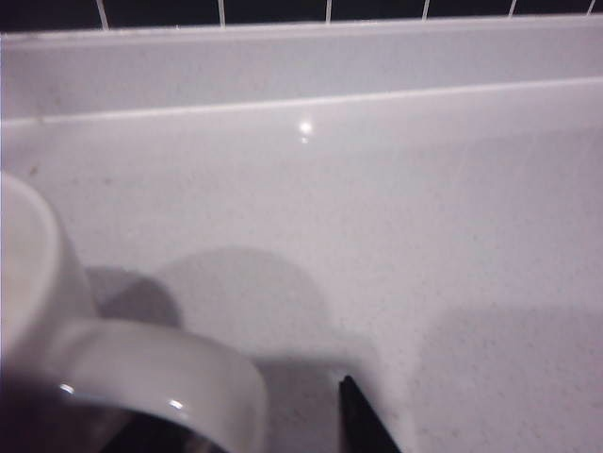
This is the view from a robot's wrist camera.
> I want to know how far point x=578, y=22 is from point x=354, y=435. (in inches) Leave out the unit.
16.2
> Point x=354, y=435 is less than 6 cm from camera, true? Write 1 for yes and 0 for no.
0
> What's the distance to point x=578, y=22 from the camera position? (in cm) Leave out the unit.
35.7
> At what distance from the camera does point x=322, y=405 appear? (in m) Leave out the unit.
0.154
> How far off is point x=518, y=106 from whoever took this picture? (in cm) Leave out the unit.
35.3
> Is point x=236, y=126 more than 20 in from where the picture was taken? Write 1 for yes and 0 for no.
0
